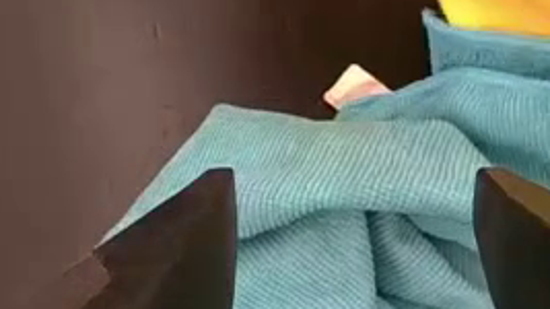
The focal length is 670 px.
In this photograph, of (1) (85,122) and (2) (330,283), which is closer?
(2) (330,283)

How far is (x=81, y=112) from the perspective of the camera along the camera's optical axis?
10.81 inches

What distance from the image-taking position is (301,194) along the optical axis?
208 millimetres

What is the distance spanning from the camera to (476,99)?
214mm

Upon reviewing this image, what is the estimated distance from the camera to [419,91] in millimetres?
231

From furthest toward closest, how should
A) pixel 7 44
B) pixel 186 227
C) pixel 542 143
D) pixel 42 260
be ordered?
pixel 7 44, pixel 42 260, pixel 542 143, pixel 186 227

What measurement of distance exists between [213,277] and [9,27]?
0.24m

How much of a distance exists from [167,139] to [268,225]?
0.08m

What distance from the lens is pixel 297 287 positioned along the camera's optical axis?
0.699ft

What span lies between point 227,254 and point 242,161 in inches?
4.94

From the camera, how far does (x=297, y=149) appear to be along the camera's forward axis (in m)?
0.22

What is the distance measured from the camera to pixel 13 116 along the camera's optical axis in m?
0.27

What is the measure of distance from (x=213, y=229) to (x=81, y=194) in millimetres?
186

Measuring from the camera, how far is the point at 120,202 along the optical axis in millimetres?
259

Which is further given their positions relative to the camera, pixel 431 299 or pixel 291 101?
pixel 291 101

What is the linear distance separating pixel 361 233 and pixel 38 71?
0.514 feet

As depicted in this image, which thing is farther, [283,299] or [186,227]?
[283,299]

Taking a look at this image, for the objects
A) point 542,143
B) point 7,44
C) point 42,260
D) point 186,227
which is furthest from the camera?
point 7,44

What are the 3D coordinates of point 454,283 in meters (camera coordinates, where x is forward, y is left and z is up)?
(0.214, -0.057, -0.041)

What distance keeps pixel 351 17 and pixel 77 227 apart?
14.4 centimetres

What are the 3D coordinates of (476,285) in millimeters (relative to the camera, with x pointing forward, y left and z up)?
(216, -65, -42)

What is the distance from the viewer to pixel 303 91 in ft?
0.91

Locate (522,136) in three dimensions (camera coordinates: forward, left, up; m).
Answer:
(0.208, -0.078, 0.006)
